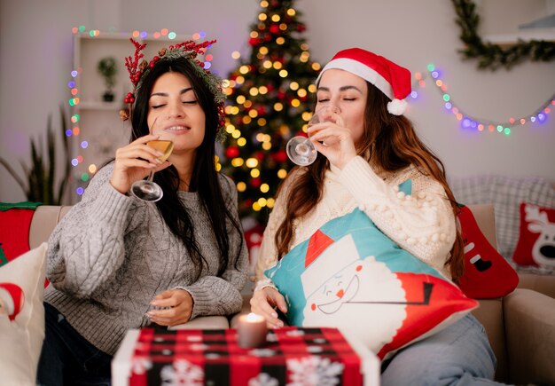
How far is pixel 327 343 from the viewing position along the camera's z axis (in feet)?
3.65

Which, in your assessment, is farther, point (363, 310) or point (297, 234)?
point (297, 234)

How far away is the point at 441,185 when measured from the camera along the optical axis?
1799 mm

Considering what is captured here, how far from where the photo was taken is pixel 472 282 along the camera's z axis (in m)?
2.03

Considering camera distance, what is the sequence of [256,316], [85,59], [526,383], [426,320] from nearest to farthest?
[256,316] < [426,320] < [526,383] < [85,59]

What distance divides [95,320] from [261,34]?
9.76ft

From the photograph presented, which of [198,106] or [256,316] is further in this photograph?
[198,106]

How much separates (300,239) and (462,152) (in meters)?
3.29

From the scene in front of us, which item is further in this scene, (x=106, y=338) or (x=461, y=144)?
(x=461, y=144)

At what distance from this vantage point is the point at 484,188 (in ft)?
14.0

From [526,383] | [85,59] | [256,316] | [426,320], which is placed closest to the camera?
[256,316]

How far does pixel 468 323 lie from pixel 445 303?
306mm

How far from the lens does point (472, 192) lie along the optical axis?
430 centimetres

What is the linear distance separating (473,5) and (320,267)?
3796mm

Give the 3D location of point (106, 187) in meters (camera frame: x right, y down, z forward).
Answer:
(-0.48, -0.01, 1.55)

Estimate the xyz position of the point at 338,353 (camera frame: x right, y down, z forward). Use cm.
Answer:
(11, 30, 105)

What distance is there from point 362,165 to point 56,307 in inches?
38.3

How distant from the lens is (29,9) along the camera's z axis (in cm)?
444

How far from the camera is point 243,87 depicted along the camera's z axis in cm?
404

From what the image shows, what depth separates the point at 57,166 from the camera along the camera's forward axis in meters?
4.47

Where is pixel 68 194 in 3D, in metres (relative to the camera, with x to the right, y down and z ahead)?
(-1.67, 0.01, 4.47)

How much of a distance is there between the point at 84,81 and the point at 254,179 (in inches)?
66.3

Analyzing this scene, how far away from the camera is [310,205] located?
6.38 ft
